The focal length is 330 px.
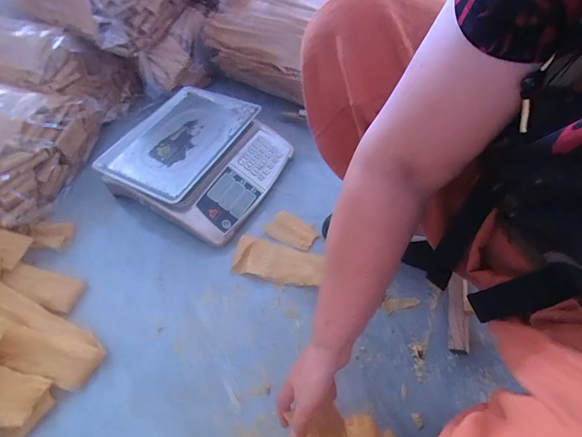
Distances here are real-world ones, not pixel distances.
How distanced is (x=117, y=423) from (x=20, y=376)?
18.5 cm

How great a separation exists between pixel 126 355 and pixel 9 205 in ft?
1.410

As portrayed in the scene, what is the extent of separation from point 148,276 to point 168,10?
2.309 feet

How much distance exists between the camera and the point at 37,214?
2.446 ft

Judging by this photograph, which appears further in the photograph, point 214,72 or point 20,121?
point 214,72

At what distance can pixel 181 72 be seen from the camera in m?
0.949

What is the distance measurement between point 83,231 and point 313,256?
535 mm

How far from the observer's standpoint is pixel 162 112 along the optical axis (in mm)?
820

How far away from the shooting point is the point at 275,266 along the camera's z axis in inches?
26.33

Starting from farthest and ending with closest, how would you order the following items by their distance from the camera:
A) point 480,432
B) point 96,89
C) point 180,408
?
point 96,89 → point 180,408 → point 480,432

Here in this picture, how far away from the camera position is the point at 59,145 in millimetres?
788

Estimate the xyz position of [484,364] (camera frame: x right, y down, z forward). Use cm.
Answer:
(33.1, 25.0, 55.9)

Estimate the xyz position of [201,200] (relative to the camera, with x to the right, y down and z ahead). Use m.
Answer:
(-0.192, -0.039, 0.699)

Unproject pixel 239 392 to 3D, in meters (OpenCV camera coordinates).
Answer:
(-0.087, 0.293, 0.548)

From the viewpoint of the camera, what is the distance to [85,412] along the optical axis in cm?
53.3

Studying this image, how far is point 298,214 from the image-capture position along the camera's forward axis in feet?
2.478

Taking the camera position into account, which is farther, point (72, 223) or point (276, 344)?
point (72, 223)

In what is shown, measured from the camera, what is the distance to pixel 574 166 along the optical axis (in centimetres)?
17.6

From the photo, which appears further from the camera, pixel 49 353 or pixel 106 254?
pixel 106 254

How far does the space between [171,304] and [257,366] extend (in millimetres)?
211

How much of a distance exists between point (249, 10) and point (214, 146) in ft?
1.237

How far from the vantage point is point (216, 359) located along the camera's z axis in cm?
57.8

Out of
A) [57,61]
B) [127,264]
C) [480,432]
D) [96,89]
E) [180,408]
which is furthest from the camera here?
[96,89]
